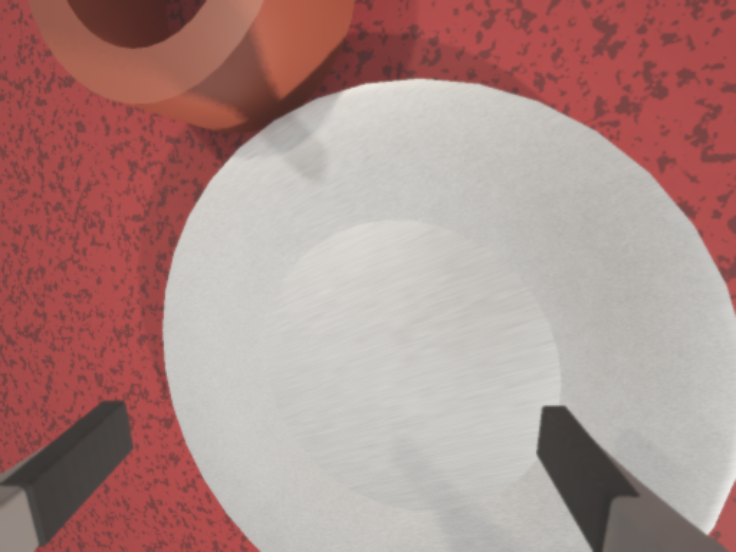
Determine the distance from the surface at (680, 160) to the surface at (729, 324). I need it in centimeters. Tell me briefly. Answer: Around 5 cm, point to point.
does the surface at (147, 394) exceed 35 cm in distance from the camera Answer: No
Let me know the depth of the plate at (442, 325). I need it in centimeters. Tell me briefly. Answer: Maybe 15 cm.
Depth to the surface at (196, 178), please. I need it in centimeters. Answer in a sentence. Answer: It's roughly 18 cm from the lens.
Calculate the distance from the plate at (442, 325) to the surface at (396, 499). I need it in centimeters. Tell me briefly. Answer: Just about 8 cm.
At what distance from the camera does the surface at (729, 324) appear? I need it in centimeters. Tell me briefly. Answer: Roughly 11 cm.
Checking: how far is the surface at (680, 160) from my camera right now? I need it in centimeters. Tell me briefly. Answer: Roughly 12 cm.
